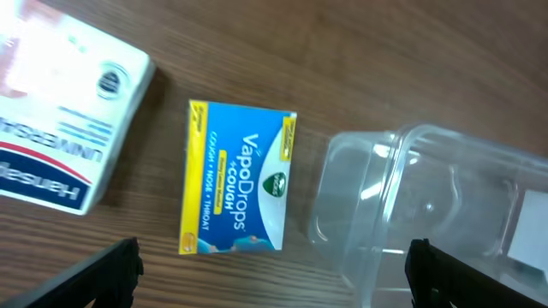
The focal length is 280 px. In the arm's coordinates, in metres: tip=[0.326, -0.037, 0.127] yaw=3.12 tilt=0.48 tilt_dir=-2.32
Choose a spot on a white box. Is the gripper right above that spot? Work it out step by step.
White box: at (59, 111)
Spot straight below the gripper: (222, 184)
Error right in the image ≈ -0.093 m
Error up in the image ≈ 0.050 m
Image right, in the arm's axes = (cos(yaw), sin(yaw)) = (cos(3.12), sin(3.12)) = (-1.000, 0.022)
Image up, in the arm's axes = (-sin(yaw), cos(yaw)) = (-0.022, -1.000)
Move = error right × image right + error up × image up = -0.093 × (-1.000, 0.022) + 0.050 × (-0.022, -1.000) = (0.092, -0.052) m
New position = tip + move = (0.326, -0.037) + (0.092, -0.052) = (0.418, -0.089) m
Distance to move = √(0.092² + (-0.052)²) = 0.106 m
Lined up (within 0.02 m)? 0.106 ≥ 0.02, so no
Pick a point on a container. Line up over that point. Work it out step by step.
Container: at (411, 197)
Spot straight below the gripper: (222, 184)
Error right in the image ≈ 0.207 m
Error up in the image ≈ -0.033 m
Image right, in the arm's axes = (cos(yaw), sin(yaw)) = (cos(3.12), sin(3.12)) = (-1.000, 0.022)
Image up, in the arm's axes = (-sin(yaw), cos(yaw)) = (-0.022, -1.000)
Move = error right × image right + error up × image up = 0.207 × (-1.000, 0.022) + (-0.033) × (-0.022, -1.000) = (-0.206, 0.038) m
New position = tip + move = (0.326, -0.037) + (-0.206, 0.038) = (0.120, 0.001) m
Distance to move = √((-0.206)² + 0.038²) = 0.209 m
Already lined up (within 0.02 m)? 0.209 ≥ 0.02, so no
